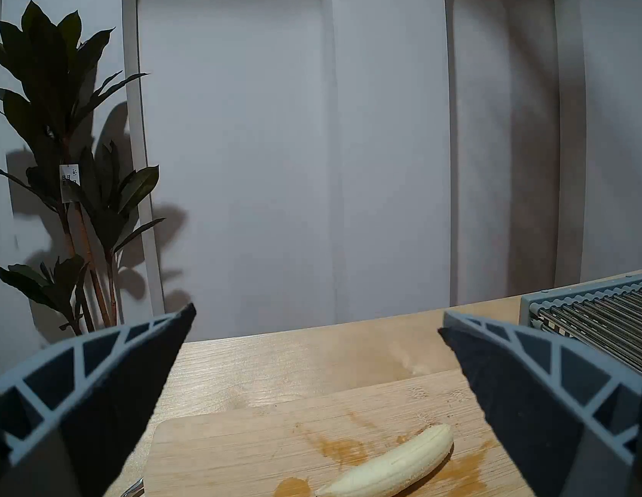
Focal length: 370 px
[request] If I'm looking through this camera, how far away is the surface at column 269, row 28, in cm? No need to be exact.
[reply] roughly 149 cm
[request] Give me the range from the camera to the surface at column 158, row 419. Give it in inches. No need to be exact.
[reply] roughly 16 in
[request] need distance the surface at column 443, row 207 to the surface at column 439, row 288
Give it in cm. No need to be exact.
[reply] roughly 38 cm
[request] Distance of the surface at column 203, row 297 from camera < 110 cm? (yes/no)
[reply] no
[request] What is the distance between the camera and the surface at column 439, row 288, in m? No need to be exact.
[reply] roughly 1.71 m
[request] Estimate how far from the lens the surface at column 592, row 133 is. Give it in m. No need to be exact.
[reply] roughly 1.72 m
